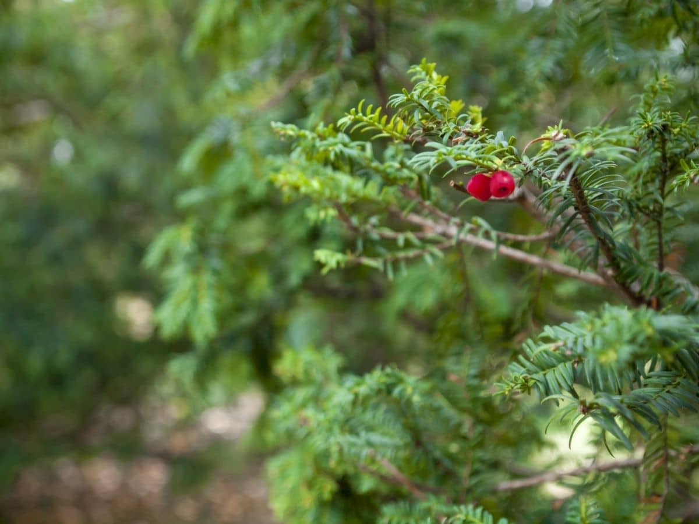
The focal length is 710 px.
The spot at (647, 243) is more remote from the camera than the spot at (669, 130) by 6.3 centimeters.
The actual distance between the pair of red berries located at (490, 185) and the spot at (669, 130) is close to 6.9 centimeters.
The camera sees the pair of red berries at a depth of 24.7 centimeters.
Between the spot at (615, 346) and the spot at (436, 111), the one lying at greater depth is the spot at (436, 111).
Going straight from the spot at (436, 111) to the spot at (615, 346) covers 10.3 centimeters.
